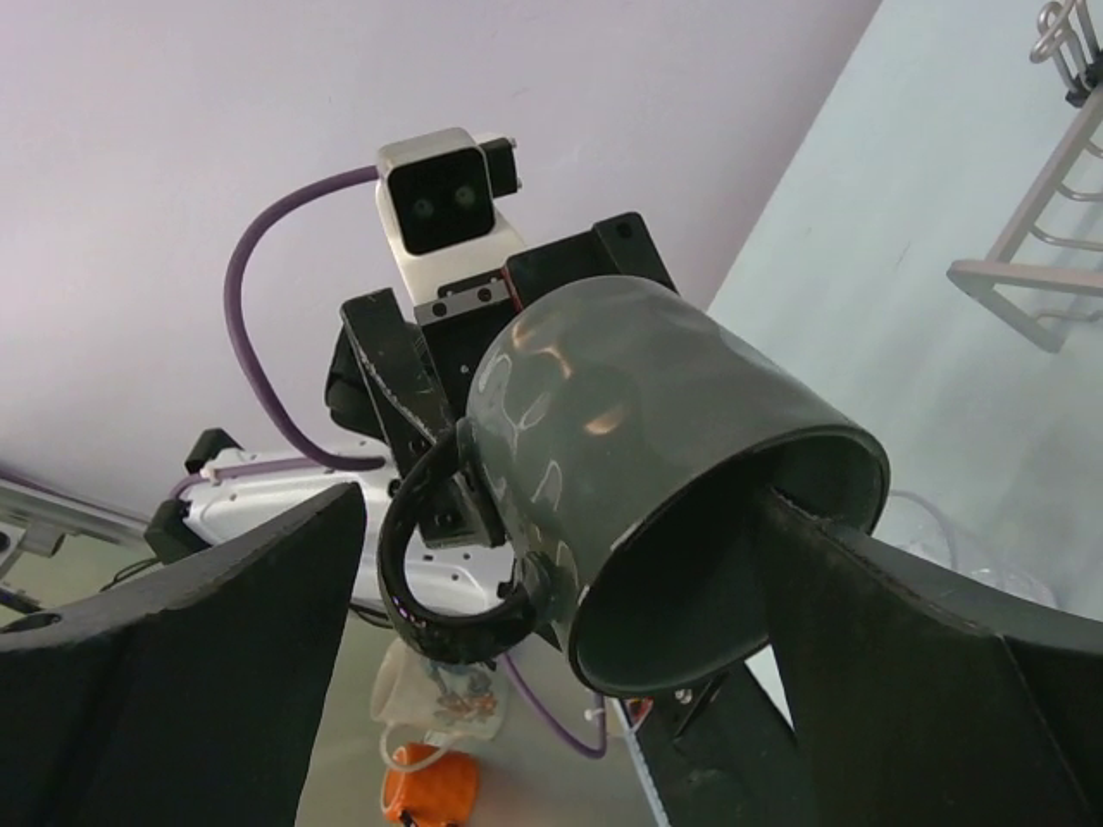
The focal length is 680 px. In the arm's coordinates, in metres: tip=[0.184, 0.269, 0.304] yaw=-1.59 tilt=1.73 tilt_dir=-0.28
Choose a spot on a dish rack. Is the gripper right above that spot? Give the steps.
Dish rack: at (1071, 43)
Where the gripper would land: right of the image
Offset right in the image ≈ 0.186 m (measured parallel to the ground, though from here the point appears left of the landing spot)
Offset up in the image ≈ 0.255 m
Image right, in the arm's axes = (cos(yaw), sin(yaw)) = (cos(-1.59), sin(-1.59)) = (-0.019, -1.000)
Image up, in the arm's axes = (-sin(yaw), cos(yaw)) = (1.000, -0.019)
Move = offset right · image right + offset up · image up = 0.186 · (-0.019, -1.000) + 0.255 · (1.000, -0.019) = (0.251, -0.191) m
Goal = tip + move = (0.184, 0.269) + (0.251, -0.191) = (0.435, 0.078) m
Distance to move = √(0.251² + (-0.191)²) = 0.315 m
Lined up (within 0.02 m)? 0.315 ≥ 0.02, so no
